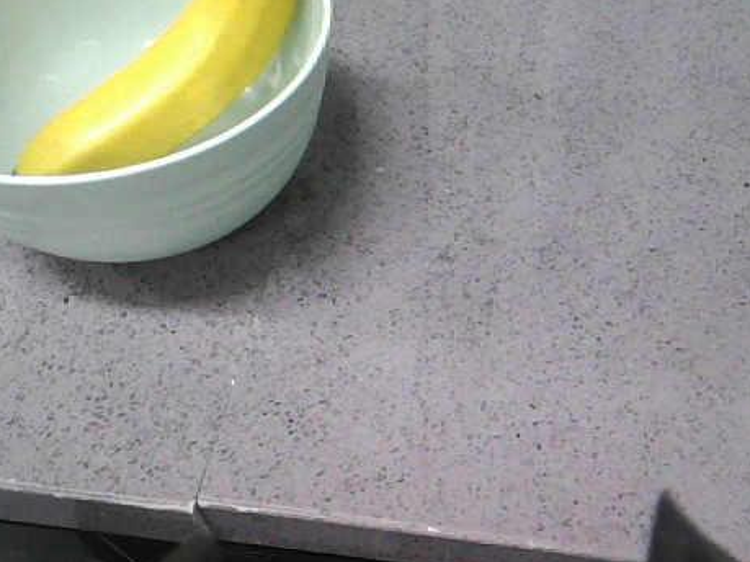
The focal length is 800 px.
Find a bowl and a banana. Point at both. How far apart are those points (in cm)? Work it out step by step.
Bowl: pixel (152, 198), depth ≈ 30.1 cm
Banana: pixel (169, 85), depth ≈ 35.7 cm
Offset across the image ≈ 6.2 cm
Depth offset = 35.7 − 30.1 = 5.6 cm
Straight-line distance = √(offset across the image² + depth offset²) = √(6.2² + 5.6²) = 8.4 cm
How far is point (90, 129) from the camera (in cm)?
35.5
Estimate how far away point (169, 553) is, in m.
0.38
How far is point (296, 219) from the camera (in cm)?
40.3
